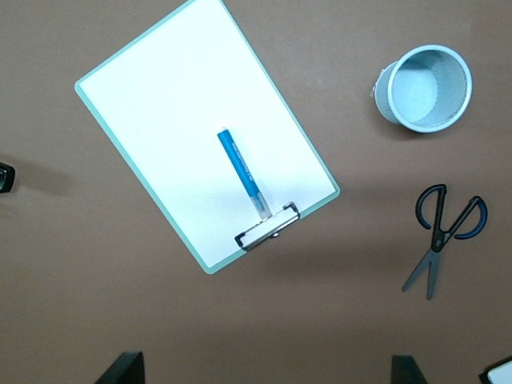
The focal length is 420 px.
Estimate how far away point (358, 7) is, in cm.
52.0
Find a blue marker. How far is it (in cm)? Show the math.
Position in the image: (225, 137)
Endpoints: (222, 131), (267, 218)
Size in pixels = sqrt((267 - 222)^2 + (218 - 131)^2) = 98 px
Physical size: about 12.9 cm
Distance = focal length * physical size / size in pixels = 420 * 12.9 / 98 = 55.3 cm
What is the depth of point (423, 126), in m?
0.467
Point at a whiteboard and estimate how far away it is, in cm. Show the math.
Position in the image: (189, 79)
Endpoints: (143, 183), (276, 88)
Size in pixels = sqrt((276 - 143)^2 + (183 - 88)^2) = 163 px
Physical size: about 22.1 cm
Distance = focal length * physical size / size in pixels = 420 * 22.1 / 163 = 56.9 cm
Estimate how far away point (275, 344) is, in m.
0.617
